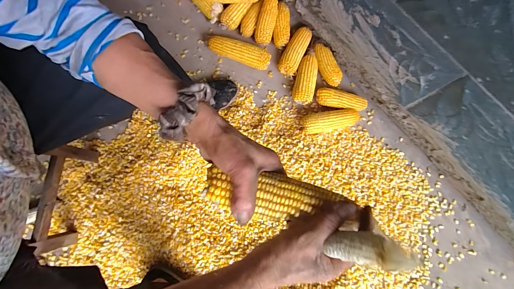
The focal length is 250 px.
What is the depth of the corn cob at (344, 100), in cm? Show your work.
Opposite edges: (315, 95), (368, 103)
Physical size ≈ 16.1 cm
Apparent size = √((368 - 315)² + (103 - 95)²) = 54 px
Depth = focal length × physical size / apparent size = 250 × 16.1 / 54 = 74.5 cm
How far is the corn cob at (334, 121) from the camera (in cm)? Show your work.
Opposite edges: (303, 124), (359, 117)
Physical size ≈ 17.0 cm
Apparent size = √((359 - 303)² + (124 - 117)²) = 56 px
Depth = focal length × physical size / apparent size = 250 × 17.0 / 56 = 75.9 cm
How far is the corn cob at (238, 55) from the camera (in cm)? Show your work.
Opposite edges: (206, 40), (270, 62)
Physical size ≈ 20.8 cm
Apparent size = √((270 - 206)² + (62 - 40)²) = 68 px
Depth = focal length × physical size / apparent size = 250 × 20.8 / 68 = 76.5 cm
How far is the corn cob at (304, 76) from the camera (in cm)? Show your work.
Opposite edges: (313, 49), (298, 103)
Physical size ≈ 16.9 cm
Apparent size = √((313 - 298)² + (103 - 49)²) = 56 px
Depth = focal length × physical size / apparent size = 250 × 16.9 / 56 = 75.4 cm
